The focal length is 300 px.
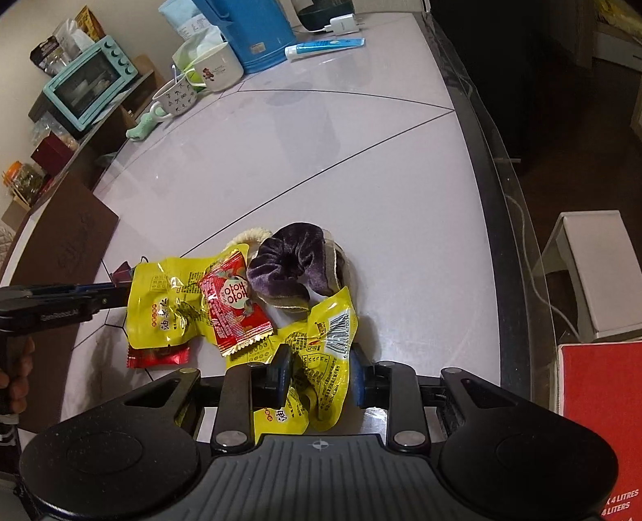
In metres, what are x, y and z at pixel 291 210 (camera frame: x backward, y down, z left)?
(-0.264, -0.044, 0.026)

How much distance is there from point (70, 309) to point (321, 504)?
23.4cm

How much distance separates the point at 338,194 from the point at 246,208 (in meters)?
0.092

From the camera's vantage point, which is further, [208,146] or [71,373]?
[208,146]

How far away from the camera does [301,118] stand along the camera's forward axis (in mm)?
344

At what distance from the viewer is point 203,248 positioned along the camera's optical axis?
0.281 metres

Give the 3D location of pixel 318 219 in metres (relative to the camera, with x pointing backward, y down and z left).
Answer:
(-0.248, -0.034, 0.002)

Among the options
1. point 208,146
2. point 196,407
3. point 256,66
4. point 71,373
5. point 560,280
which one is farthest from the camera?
point 560,280

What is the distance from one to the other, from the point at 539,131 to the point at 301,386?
162.3 centimetres

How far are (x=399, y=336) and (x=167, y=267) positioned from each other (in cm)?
19.4

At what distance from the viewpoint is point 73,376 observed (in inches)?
10.47

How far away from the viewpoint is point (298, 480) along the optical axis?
0.043 metres

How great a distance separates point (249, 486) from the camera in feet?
0.134

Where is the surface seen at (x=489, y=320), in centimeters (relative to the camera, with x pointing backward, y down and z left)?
(-16.3, 3.6, -10.3)

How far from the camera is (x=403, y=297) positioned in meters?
0.191

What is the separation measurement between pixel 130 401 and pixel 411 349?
0.501 ft

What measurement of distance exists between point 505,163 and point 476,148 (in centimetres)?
3.0

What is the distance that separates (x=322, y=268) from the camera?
0.575 ft

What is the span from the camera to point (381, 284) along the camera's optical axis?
20.1 cm

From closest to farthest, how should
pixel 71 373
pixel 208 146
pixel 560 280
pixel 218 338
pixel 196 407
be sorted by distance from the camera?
pixel 196 407
pixel 218 338
pixel 71 373
pixel 208 146
pixel 560 280

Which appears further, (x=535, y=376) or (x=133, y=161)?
(x=133, y=161)

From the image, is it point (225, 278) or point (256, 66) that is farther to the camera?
point (256, 66)

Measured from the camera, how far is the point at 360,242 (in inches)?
8.78
